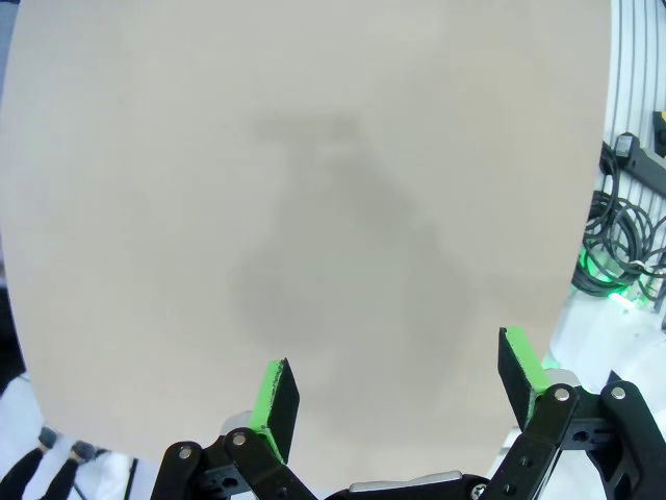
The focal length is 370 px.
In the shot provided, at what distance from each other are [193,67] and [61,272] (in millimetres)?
233

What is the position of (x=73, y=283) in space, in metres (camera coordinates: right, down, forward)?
(-0.263, 0.015, 0.306)

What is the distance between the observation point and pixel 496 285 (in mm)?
316

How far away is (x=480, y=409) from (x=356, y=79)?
337mm

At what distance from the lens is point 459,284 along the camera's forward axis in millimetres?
315

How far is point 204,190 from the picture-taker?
282 millimetres

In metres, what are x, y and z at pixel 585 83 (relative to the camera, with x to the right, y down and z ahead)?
(0.218, -0.164, 0.257)

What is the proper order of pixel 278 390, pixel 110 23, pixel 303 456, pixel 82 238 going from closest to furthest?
1. pixel 278 390
2. pixel 110 23
3. pixel 82 238
4. pixel 303 456

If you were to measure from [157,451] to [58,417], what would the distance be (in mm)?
149

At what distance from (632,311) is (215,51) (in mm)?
513

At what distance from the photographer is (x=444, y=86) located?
261 millimetres

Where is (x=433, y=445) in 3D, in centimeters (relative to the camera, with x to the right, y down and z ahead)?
(10.2, 19.5, 37.6)

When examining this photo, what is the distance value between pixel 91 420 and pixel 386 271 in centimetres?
39.0

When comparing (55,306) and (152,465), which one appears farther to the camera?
(152,465)

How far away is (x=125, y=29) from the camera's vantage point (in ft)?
0.768

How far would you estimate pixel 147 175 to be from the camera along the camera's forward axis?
27.6cm

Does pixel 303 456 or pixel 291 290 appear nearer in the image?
pixel 291 290

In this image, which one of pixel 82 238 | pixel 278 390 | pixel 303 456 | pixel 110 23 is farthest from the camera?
pixel 303 456

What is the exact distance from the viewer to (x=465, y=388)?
350 mm

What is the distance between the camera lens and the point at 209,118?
0.264 m

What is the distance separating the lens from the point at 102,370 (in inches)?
13.30

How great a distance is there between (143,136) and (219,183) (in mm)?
78

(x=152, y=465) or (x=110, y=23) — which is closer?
(x=110, y=23)
